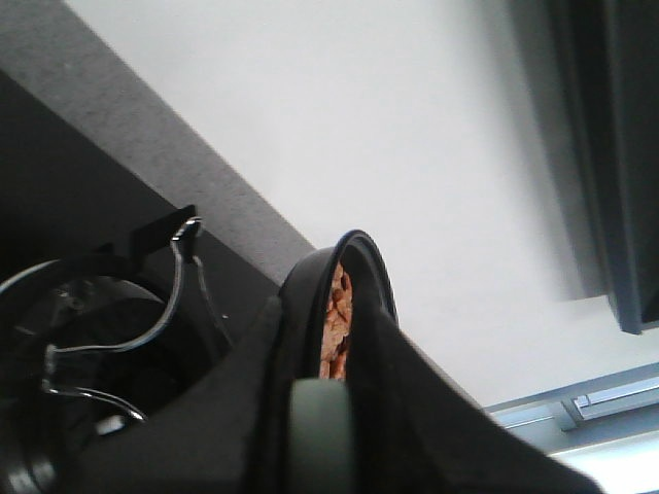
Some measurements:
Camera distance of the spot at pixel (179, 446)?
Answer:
62 mm
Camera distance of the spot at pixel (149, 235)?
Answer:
307 mm
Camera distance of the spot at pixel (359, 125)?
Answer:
470 mm
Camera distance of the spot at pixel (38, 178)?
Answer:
295 mm
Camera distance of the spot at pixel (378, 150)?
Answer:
498 mm
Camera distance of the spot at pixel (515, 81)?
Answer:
445 mm
